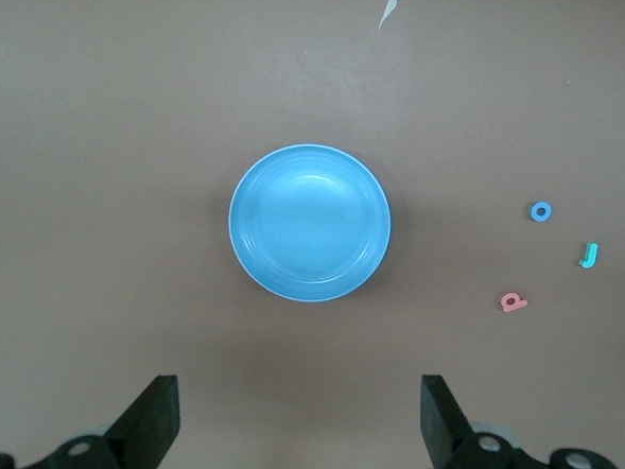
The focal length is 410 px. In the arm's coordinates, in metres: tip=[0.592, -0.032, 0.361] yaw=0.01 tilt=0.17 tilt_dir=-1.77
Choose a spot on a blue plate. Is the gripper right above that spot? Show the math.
Blue plate: pixel (308, 210)
Spot straight below the gripper: (328, 204)
Offset right in the picture ≈ -0.026 m
Offset up in the picture ≈ -0.008 m
Picture right, in the arm's axes = (cos(yaw), sin(yaw)) = (cos(0.01), sin(0.01)) = (1.000, 0.010)
Picture up, in the arm's axes = (-sin(yaw), cos(yaw)) = (-0.010, 1.000)
Move = offset right · picture right + offset up · picture up = -0.026 · (1.000, 0.010) + (-0.008) · (-0.010, 1.000) = (-0.026, -0.008) m
New position = tip + move = (0.592, -0.032) + (-0.026, -0.008) = (0.566, -0.040) m
Length of the move = √((-0.026)² + (-0.008)²) = 0.027 m
Lined up (within 0.02 m)? 0.027 ≥ 0.02, so no
